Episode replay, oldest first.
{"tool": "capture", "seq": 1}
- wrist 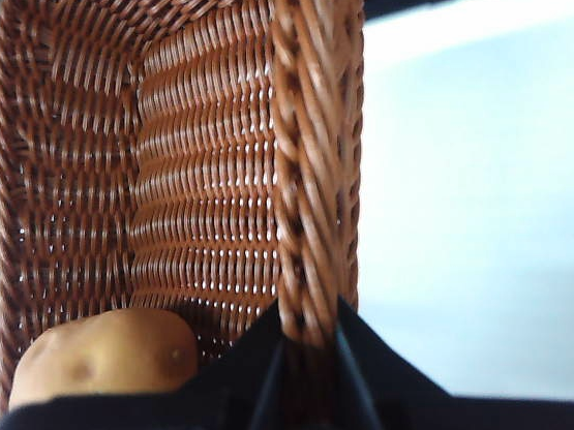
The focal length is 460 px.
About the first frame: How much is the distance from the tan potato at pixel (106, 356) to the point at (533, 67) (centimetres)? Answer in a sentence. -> The actual distance between the tan potato at pixel (106, 356) and the point at (533, 67) is close to 32.8 cm.
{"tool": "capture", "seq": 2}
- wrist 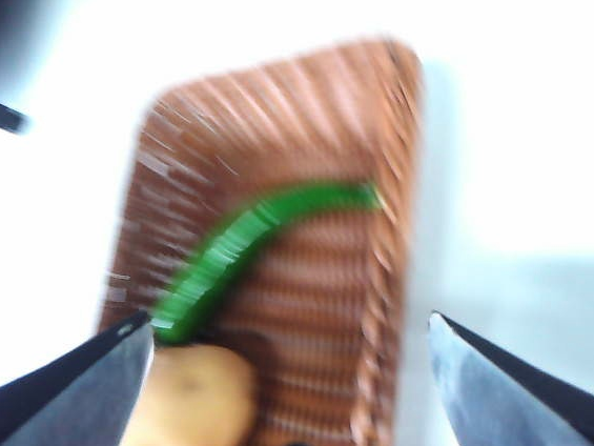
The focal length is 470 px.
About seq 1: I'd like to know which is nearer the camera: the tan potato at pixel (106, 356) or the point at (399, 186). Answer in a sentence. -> Depth-wise, of the tan potato at pixel (106, 356) and the point at (399, 186), the nearer is the tan potato at pixel (106, 356).
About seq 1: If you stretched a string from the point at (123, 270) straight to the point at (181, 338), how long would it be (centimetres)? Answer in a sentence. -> A string stretched from the point at (123, 270) to the point at (181, 338) would measure 7.8 cm.
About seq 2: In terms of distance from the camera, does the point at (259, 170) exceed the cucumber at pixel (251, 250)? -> yes
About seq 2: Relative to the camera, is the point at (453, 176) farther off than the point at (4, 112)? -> no
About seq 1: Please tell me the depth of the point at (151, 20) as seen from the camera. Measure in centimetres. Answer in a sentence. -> The camera sees the point at (151, 20) at a depth of 23.7 cm.
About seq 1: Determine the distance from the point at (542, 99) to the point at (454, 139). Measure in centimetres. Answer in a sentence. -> The distance from the point at (542, 99) to the point at (454, 139) is 6.3 cm.
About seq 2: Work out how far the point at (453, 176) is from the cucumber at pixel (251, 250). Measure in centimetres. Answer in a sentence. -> The 3D distance between the point at (453, 176) and the cucumber at pixel (251, 250) comes to 12.7 cm.
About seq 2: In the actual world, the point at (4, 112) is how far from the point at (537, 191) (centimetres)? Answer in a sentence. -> Measured in 3D, the distance from the point at (4, 112) to the point at (537, 191) is 50.4 cm.
